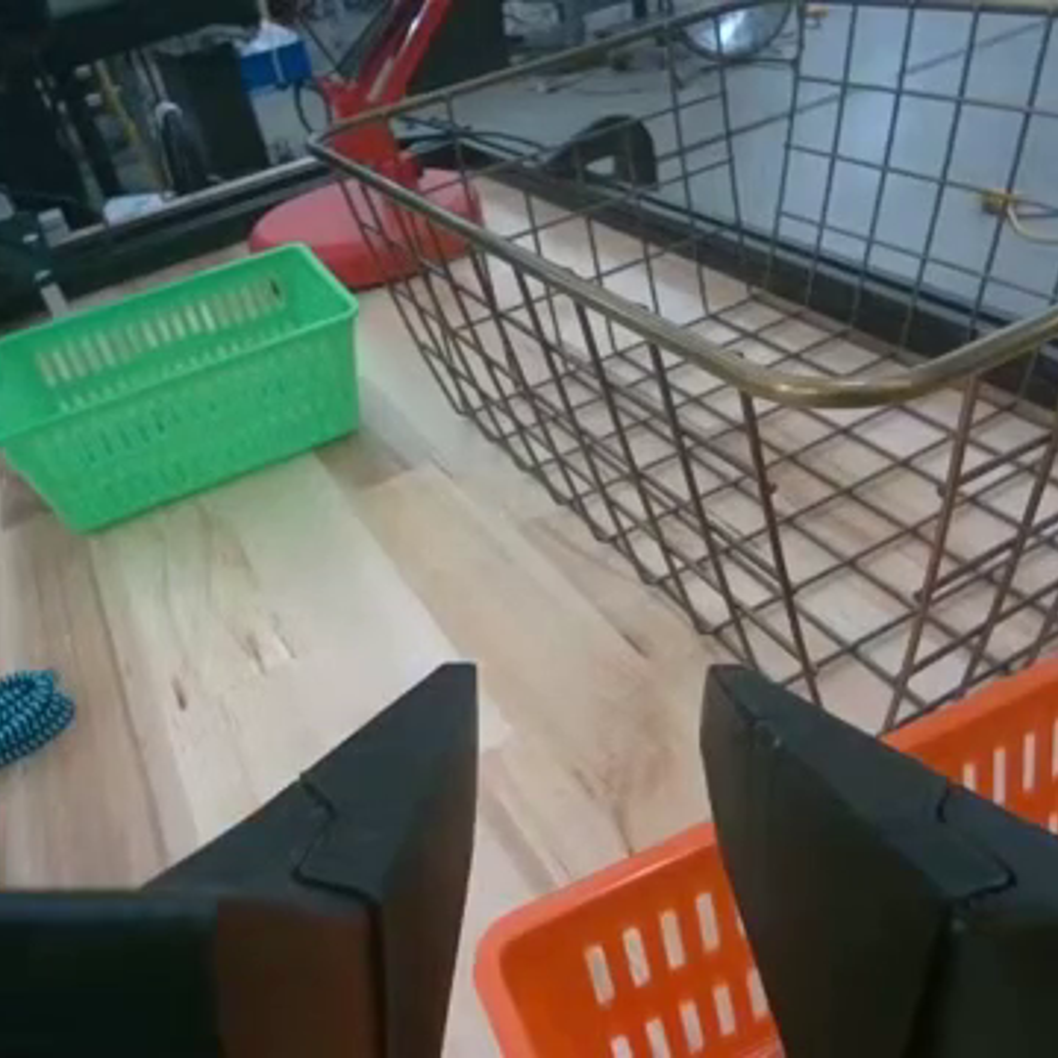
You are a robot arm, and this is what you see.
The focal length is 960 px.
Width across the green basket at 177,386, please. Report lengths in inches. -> Around 5.4 inches across.
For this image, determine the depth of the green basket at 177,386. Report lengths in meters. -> That's 0.367 meters.
